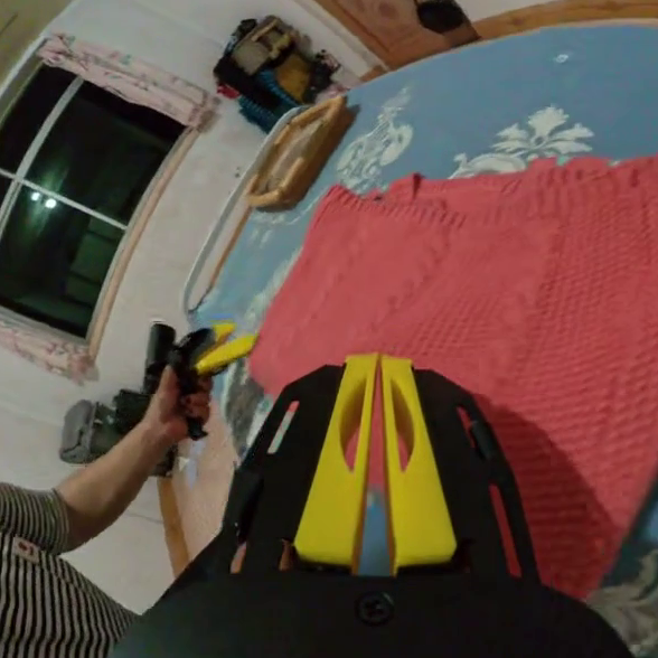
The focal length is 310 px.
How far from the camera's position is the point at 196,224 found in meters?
4.691

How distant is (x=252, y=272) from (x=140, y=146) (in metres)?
4.811

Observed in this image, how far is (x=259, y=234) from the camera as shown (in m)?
1.503

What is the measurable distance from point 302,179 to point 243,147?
4.357 m

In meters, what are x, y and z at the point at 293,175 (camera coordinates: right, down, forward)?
(-0.151, -0.604, 1.177)

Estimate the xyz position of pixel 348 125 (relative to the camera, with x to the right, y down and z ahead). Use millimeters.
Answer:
(55, -868, 1207)

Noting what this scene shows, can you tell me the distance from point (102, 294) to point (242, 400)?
5026 millimetres

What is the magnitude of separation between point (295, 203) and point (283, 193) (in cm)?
6.5

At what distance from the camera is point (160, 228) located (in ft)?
14.756

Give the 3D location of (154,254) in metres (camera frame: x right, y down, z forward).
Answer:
(-2.730, -1.200, 4.555)

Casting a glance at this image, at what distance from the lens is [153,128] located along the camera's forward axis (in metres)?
4.206

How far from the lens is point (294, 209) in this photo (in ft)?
4.145

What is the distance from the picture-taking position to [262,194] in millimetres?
1447

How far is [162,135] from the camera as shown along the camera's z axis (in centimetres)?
431.6

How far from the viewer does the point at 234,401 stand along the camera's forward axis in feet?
3.350

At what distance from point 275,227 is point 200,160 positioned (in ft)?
13.763

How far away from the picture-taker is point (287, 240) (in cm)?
122.0
